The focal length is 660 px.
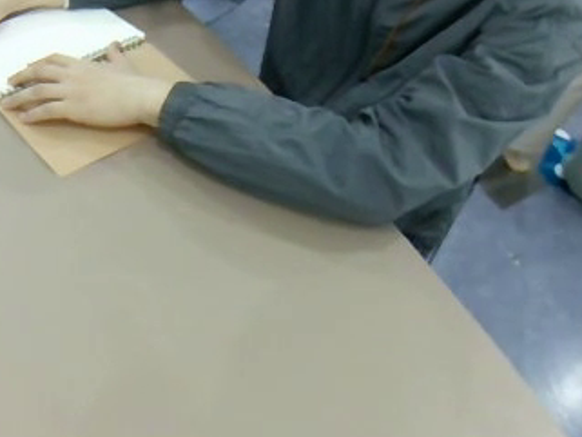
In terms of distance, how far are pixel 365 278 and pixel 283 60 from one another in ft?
1.167

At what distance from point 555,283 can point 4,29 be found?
5.570 ft

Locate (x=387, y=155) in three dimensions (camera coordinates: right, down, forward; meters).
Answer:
(0.089, -0.059, 0.602)

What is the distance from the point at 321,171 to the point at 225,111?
0.108 metres

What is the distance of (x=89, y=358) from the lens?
50.2 centimetres

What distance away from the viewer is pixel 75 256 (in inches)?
22.14

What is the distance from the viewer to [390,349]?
22.38 inches

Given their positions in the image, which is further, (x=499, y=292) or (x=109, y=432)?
(x=499, y=292)

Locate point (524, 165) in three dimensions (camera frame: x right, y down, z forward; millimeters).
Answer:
(807, -198, 2181)

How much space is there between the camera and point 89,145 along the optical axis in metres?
0.650

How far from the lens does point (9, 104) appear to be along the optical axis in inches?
26.01

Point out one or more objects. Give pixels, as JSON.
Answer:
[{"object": "notebook", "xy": [46, 44]}]

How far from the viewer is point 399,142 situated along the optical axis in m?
0.606

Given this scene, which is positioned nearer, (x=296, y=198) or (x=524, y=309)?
(x=296, y=198)

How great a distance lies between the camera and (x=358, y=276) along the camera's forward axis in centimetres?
61.4

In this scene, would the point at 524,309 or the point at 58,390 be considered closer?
the point at 58,390

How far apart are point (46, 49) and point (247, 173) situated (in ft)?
1.032

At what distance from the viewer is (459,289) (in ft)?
5.901
